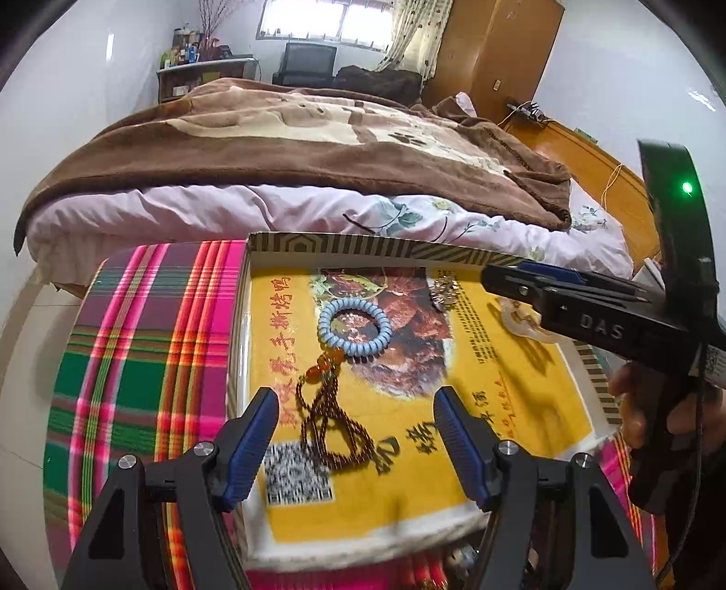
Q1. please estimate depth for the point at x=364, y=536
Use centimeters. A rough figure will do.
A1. 12 cm.

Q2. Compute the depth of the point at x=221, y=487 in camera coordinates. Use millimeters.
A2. 60 mm.

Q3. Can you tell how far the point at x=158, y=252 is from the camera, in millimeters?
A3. 225 mm.

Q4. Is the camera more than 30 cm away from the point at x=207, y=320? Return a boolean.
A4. False

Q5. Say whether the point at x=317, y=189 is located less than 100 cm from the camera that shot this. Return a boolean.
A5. True

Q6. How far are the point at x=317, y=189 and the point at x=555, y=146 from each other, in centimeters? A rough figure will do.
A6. 171 cm.

